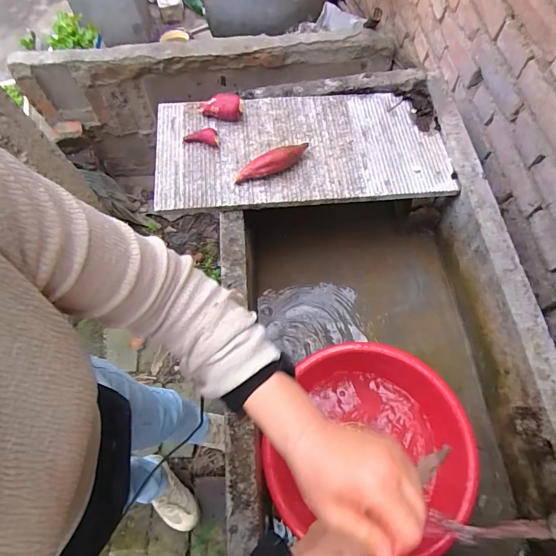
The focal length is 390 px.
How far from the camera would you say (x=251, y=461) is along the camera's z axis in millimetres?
563

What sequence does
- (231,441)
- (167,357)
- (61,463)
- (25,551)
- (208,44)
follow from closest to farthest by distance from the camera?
(25,551), (61,463), (231,441), (208,44), (167,357)

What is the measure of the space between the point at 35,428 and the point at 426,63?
1.28 meters

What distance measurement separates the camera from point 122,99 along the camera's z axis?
1.31m

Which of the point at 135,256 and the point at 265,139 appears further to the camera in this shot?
the point at 265,139

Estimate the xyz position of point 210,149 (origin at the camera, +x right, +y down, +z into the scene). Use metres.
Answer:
(-0.138, -0.263, 0.787)

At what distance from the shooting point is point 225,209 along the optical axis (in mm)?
738

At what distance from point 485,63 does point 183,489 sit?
1.35 m

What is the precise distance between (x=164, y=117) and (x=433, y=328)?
0.74 meters

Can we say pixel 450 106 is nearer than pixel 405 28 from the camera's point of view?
Yes

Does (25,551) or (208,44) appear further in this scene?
(208,44)

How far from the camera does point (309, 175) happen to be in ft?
2.51

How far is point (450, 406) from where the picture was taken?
66.7cm

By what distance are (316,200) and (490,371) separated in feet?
1.52

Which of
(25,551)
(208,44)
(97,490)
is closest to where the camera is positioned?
(25,551)

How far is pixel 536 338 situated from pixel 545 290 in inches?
7.09

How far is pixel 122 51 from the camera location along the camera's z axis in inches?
48.64

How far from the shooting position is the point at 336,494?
303 millimetres

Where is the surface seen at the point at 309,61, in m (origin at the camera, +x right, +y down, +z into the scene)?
(0.102, -0.711, 1.264)

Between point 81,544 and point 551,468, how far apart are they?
64.3 cm

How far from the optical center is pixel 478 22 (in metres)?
0.86

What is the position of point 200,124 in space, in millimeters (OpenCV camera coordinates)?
(-166, -327, 822)

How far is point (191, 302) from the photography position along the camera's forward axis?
1.185 ft
